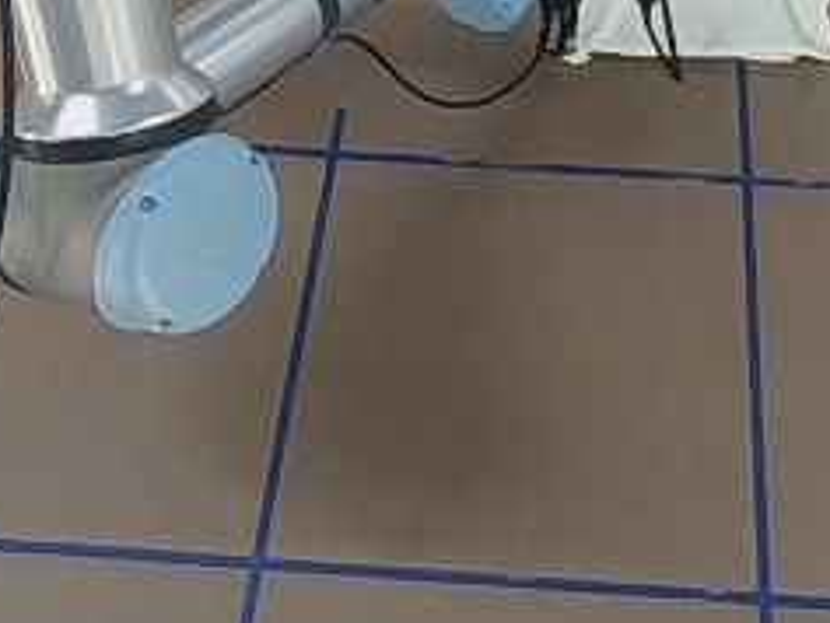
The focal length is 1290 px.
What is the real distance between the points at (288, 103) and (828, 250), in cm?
54.0
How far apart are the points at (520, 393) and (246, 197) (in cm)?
43.2
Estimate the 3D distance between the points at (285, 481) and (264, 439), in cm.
4.3
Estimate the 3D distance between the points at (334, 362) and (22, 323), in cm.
28.1
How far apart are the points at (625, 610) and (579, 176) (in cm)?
41.4
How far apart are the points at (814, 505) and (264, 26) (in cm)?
57.7
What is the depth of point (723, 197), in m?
1.224
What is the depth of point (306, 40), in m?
0.986
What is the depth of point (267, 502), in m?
1.050
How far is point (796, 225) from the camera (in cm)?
120.7
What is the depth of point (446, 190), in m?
1.224
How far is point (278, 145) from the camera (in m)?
1.257
